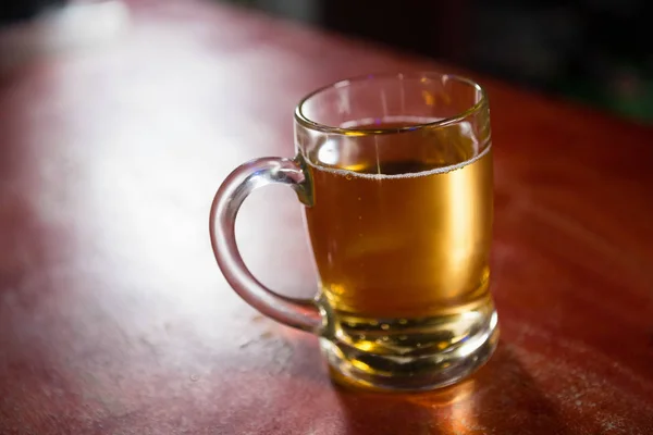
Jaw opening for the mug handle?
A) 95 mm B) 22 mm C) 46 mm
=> C
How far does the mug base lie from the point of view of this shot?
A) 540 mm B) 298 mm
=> A
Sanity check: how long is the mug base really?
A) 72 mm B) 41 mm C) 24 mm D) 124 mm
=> A
